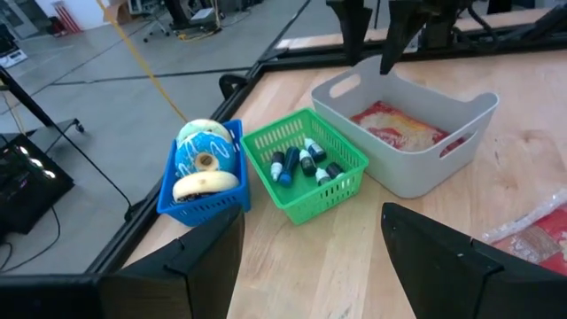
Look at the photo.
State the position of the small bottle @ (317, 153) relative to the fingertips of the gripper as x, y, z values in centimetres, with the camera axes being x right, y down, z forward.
(3.4, -3.1, 29.1)
